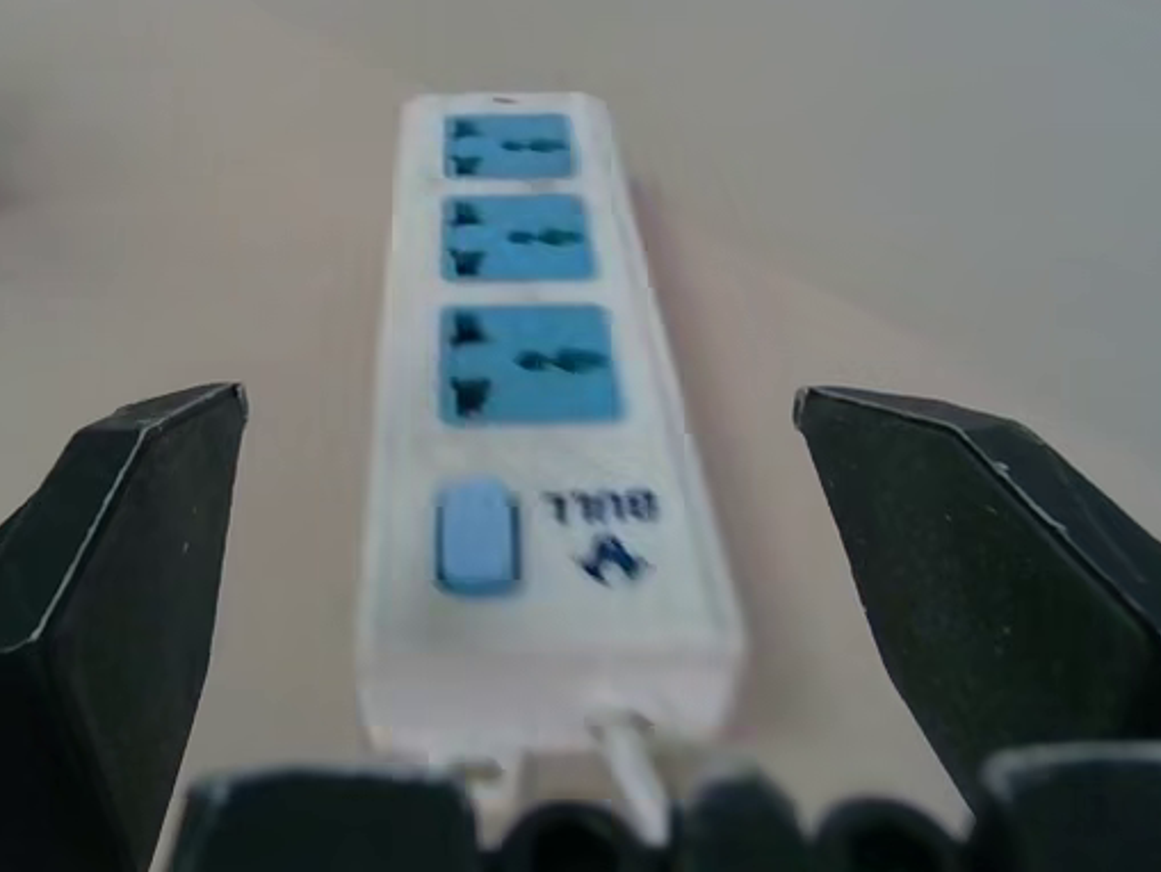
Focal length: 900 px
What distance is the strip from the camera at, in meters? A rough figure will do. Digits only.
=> 0.17
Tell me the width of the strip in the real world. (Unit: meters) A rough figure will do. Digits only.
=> 0.06
